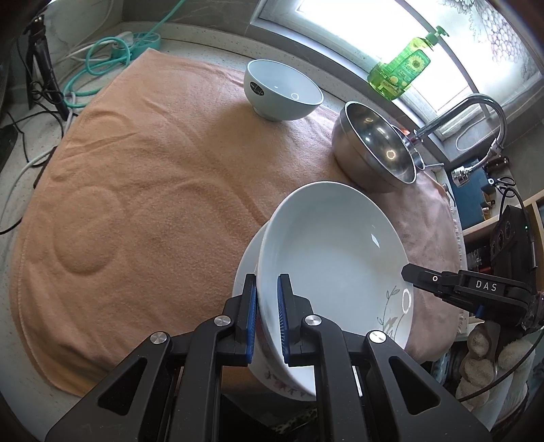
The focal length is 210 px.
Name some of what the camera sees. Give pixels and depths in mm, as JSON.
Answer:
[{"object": "deep white plate", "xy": [335, 252], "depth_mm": 181}, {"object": "towel-covered worktop", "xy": [153, 204], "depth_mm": 172}]

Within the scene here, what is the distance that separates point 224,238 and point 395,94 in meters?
0.542

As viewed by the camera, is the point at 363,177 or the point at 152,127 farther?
the point at 363,177

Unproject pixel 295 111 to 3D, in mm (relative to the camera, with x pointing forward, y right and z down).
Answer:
(222, 33, -136)

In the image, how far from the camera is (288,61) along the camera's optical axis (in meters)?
0.381

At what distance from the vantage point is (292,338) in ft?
0.235

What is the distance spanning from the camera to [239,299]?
98mm

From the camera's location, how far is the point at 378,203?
0.294 metres

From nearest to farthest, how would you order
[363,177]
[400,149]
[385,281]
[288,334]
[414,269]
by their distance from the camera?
[288,334]
[414,269]
[385,281]
[363,177]
[400,149]

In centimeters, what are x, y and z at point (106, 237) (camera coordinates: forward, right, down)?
(14.6, -14.3, 1.0)

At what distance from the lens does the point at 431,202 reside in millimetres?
396

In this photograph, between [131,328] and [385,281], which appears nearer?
[131,328]

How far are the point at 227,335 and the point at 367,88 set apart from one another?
1.947 feet

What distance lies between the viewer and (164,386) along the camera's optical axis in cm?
5.0

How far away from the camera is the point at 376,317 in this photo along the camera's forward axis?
17.5cm

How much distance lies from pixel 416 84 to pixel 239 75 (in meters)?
0.661

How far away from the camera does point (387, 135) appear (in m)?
0.281

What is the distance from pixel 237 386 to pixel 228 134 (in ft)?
0.872
